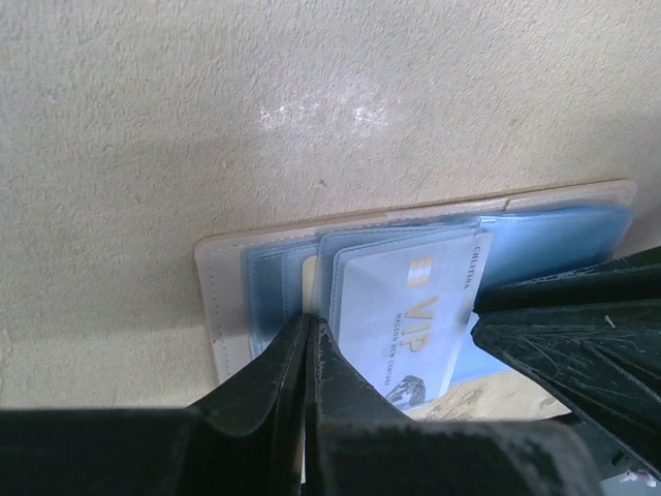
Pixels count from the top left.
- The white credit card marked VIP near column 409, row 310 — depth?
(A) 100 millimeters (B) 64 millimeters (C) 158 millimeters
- C
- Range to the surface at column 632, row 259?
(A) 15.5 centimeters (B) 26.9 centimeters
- A
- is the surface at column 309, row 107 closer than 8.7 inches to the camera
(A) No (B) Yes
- B
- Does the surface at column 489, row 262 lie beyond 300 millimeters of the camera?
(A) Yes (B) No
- B
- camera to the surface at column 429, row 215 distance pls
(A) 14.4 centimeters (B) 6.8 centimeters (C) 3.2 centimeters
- A
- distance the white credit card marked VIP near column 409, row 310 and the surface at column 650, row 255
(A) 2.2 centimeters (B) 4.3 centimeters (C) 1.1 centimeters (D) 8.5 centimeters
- D
